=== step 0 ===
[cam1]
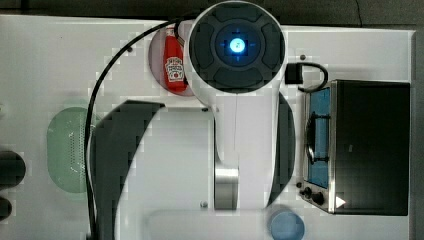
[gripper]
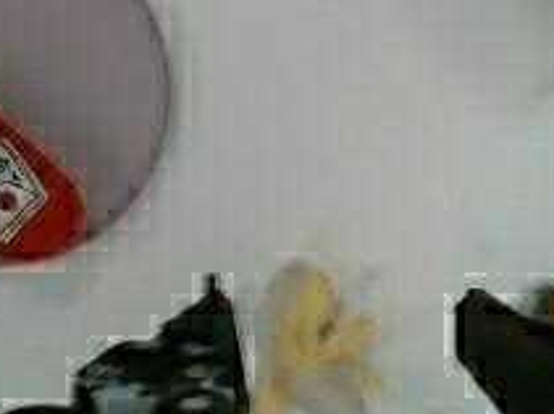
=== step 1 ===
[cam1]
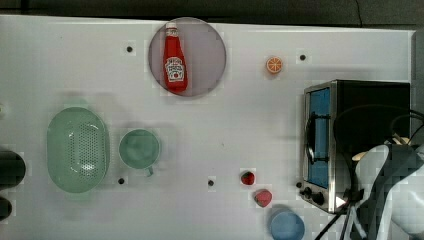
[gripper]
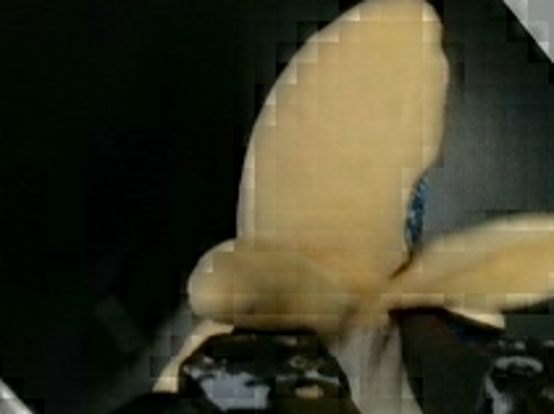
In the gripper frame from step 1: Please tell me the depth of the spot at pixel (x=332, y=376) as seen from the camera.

12.6 centimetres

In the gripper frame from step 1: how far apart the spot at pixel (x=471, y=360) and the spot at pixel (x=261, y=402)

4.7 centimetres

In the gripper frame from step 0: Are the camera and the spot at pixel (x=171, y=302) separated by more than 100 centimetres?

nope

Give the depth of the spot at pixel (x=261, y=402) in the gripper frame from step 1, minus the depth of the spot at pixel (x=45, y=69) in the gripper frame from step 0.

-44.5 centimetres

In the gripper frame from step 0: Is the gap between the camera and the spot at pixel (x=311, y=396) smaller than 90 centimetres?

yep

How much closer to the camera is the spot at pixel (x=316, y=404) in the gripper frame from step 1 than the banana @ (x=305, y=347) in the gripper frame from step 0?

48.7 centimetres

